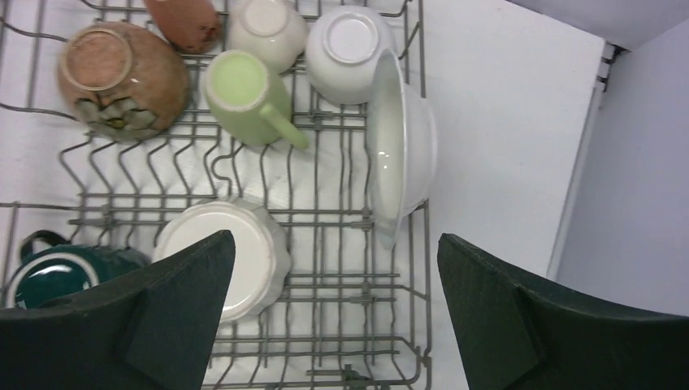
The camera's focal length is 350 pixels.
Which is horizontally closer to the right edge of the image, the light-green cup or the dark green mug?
The light-green cup.
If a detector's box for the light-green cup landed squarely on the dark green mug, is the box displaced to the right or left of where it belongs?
Left.
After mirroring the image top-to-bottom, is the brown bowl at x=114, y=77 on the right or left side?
Left.
